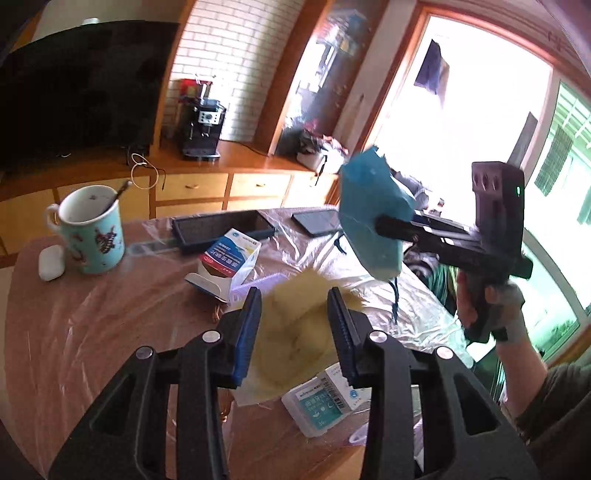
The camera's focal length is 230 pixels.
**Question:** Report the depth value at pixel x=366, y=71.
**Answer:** 145 cm

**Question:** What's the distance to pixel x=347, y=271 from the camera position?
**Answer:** 40 cm

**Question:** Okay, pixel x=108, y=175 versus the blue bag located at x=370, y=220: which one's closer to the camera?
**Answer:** The blue bag located at x=370, y=220

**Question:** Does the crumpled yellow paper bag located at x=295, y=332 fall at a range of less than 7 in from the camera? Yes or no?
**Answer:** Yes

